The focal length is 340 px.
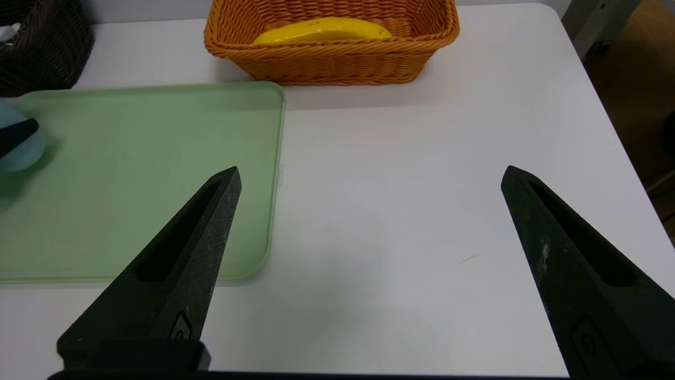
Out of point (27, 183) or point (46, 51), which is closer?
point (27, 183)

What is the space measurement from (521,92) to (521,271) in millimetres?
245

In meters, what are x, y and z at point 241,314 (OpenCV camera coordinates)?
(-0.092, 0.119, 0.326)

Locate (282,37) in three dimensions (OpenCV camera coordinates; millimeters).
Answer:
(-72, -198, 446)

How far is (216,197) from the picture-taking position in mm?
96

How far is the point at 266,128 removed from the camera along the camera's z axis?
0.435 meters

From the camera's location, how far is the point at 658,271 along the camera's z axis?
0.323 meters

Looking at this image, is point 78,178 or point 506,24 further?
point 506,24

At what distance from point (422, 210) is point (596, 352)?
11.87 inches

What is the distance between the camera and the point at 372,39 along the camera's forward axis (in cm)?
37.7

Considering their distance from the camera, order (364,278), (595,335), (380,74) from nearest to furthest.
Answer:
(595,335)
(364,278)
(380,74)

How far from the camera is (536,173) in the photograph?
384 mm

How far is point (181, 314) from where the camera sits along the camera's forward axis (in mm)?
72

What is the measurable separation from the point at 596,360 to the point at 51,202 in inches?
19.94

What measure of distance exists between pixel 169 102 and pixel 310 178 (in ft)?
0.769

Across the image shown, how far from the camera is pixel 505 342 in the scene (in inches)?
11.84

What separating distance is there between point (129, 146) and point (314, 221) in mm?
262

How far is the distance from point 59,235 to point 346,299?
32.3 centimetres

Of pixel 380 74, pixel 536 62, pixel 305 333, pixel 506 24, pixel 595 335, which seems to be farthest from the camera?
pixel 506 24

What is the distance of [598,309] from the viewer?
0.070 meters

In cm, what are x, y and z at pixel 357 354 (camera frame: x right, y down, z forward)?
(1.7, 14.7, 30.3)

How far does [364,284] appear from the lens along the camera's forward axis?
33.4cm

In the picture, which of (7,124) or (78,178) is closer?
(7,124)
